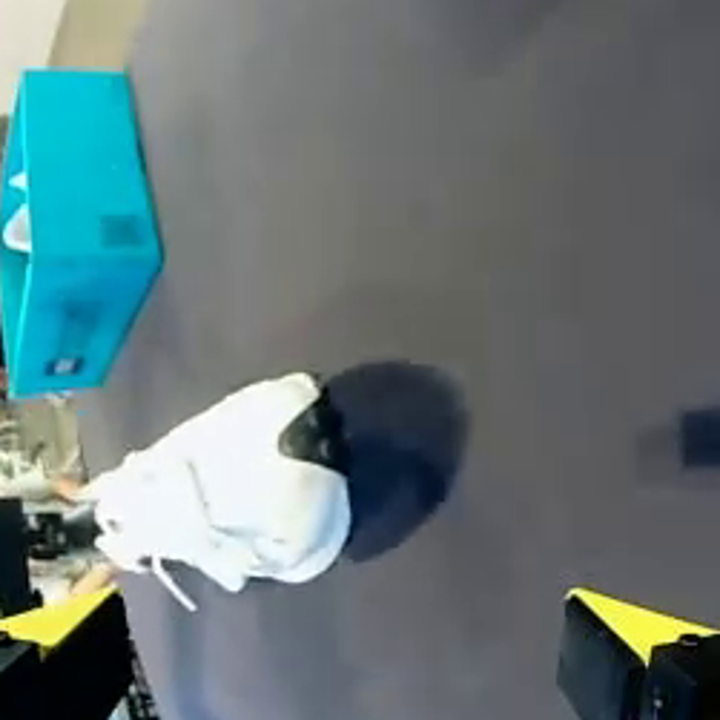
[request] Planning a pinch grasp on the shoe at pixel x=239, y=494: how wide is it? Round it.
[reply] 4 inches
